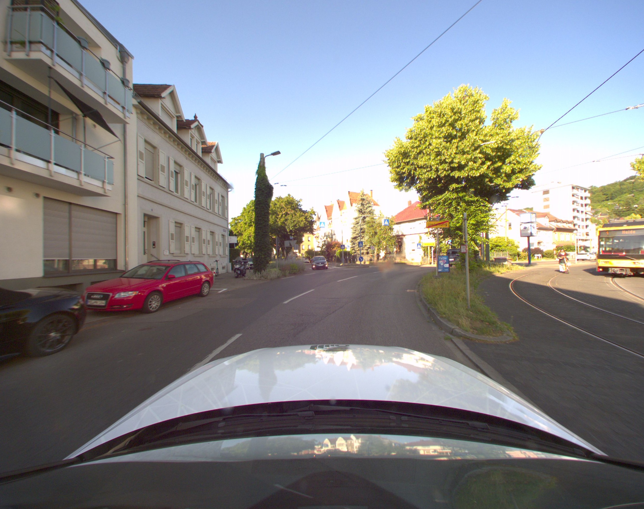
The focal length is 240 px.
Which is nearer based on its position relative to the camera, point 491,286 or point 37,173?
point 37,173

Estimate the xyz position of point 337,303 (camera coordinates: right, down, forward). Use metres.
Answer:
(0.33, 1.48, 7.21)

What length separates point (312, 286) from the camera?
35.5 ft

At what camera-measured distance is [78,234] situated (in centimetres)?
846

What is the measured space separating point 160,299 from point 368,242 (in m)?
36.9

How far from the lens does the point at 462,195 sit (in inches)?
587

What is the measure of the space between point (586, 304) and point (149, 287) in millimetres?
12660

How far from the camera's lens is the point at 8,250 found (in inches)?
250

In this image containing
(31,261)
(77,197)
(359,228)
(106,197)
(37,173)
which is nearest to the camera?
(37,173)

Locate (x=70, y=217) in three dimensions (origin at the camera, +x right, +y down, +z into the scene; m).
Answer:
(-8.68, -1.18, 8.19)

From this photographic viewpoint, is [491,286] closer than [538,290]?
No

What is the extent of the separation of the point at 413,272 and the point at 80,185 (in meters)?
17.8

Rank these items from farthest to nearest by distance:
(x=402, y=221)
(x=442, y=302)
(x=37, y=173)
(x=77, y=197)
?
(x=402, y=221) > (x=77, y=197) > (x=37, y=173) > (x=442, y=302)

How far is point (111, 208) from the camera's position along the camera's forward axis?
9655 mm

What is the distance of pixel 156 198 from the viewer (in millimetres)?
12588

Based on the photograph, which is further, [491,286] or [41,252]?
[491,286]

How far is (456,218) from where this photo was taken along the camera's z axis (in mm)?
14407

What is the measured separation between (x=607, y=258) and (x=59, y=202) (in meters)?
26.4

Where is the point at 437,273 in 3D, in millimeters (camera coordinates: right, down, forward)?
(5881, 1041, 12717)

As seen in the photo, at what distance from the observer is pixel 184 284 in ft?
28.0

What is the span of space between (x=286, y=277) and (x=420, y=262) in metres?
24.7

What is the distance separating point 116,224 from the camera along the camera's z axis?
10043 mm

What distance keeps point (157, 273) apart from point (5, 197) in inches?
153
